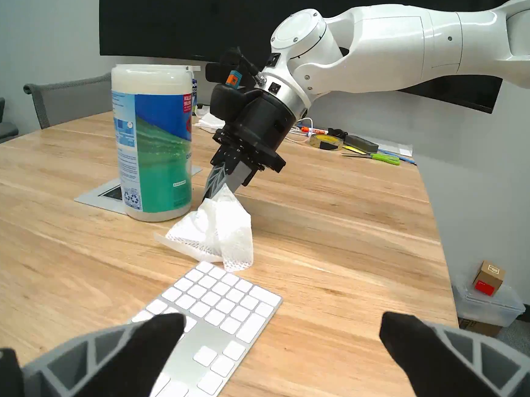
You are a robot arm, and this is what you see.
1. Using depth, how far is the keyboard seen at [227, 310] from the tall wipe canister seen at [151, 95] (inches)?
Around 10.8 in
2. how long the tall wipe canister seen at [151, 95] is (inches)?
Around 8.4 in
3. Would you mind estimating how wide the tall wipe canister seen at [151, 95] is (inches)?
Around 3.9 in
